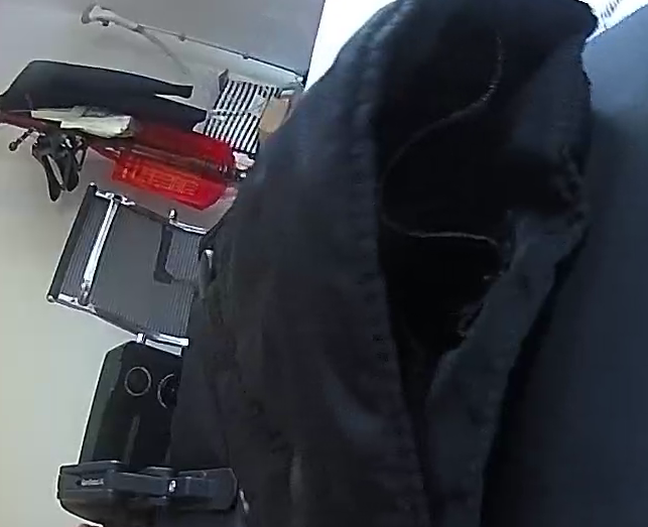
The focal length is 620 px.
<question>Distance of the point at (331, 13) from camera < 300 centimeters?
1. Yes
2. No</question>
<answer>1</answer>
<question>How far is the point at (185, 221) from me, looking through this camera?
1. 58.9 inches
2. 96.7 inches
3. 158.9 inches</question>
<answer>2</answer>
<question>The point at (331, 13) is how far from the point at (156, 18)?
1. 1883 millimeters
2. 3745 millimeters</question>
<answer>1</answer>
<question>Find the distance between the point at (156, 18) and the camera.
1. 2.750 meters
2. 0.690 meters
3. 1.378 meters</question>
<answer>1</answer>
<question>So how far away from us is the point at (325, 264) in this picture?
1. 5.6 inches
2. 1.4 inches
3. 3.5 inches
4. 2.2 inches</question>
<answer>3</answer>
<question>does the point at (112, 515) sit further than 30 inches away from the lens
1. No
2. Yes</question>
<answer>1</answer>
